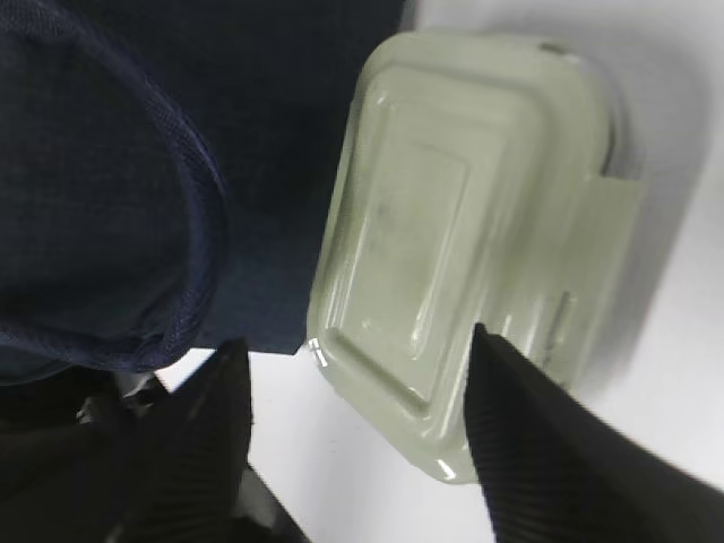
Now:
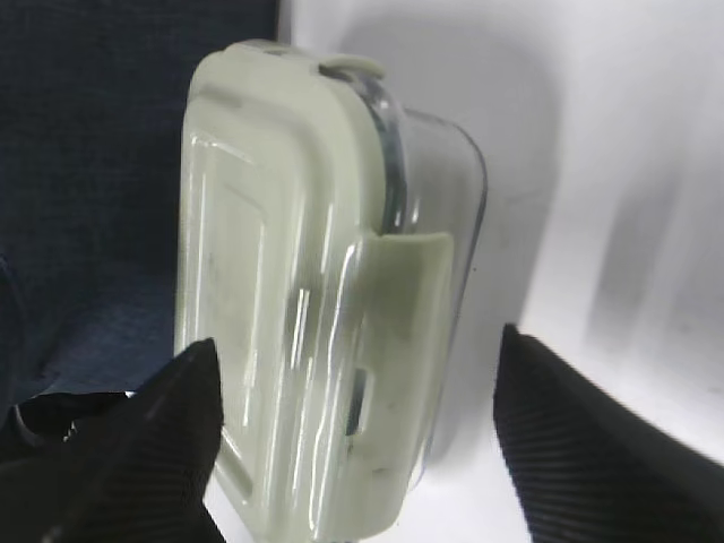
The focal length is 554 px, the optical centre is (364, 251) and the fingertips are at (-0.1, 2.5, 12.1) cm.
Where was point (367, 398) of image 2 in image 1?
[566, 318]
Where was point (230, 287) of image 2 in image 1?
[408, 232]
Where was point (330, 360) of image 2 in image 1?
[540, 284]
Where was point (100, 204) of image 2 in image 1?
[257, 159]
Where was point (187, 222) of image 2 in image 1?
[358, 177]
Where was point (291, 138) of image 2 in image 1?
[519, 99]
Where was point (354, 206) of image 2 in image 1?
[585, 150]
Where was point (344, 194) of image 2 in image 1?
[574, 141]
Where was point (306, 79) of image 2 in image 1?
[530, 54]
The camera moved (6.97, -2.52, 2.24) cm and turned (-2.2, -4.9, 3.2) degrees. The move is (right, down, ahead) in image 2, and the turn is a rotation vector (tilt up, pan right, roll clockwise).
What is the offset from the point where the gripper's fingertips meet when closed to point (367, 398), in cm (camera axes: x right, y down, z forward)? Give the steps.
Match in image 1: (566, 318)
Lens distortion: small
Without the rotation = (566, 318) rotated by (2.2, 4.9, -3.2) degrees = (624, 285)
Shift in x = 624 - 367 = 257 px
Pixels from centre = 624 - 364 = 260 px
Depth = (focal length × move right - pixels from centre × move ahead) / shift = (554 × 6.97 - 260 × 2.24) / 257 = (3861.38 - 582.4) / 257 = 3278.98 / 257 = 12.8 cm
Right of the camera = (x - centre x) × depth / focal length = (367 - 364) × 12.8 / 554 = 0.1 cm
Down from the camera = (y - centre y) × depth / focal length = (398 - 251) × 12.8 / 554 = 3.4 cm
Offset = (right, down, depth) - fingertips = (0.1, 3.4, 12.8) - (-0.1, 2.5, 12.1) = (0.2, 0.9, 0.7) cm
Would closing now pinch that exact spot? maybe
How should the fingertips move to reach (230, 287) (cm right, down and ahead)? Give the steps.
Match in image 1: (408, 232)
Lens distortion: small
Without the rotation = (408, 232) rotated by (2.2, 4.9, -3.2) degrees = (455, 207)
Shift in x = 455 - 230 = 225 px
Pixels from centre = 455 - 364 = 91 px
Depth = (focal length × move right - pixels from centre × move ahead) / shift = (554 × 6.97 - 91 × 2.24) / 225 = (3861.38 - 203.84) / 225 = 3657.54 / 225 = 16.3 cm
Right of the camera = (x - centre x) × depth / focal length = (230 - 364) × 16.3 / 554 = -3.9 cm
Down from the camera = (y - centre y) × depth / focal length = (287 - 251) × 16.3 / 554 = 1.1 cm
Offset = (right, down, depth) - fingertips = (-3.9, 1.1, 16.3) - (-0.1, 2.5, 12.1) = (-3.8, -1.4, 4.2) cm
Would closing now pinch that exact spot? no
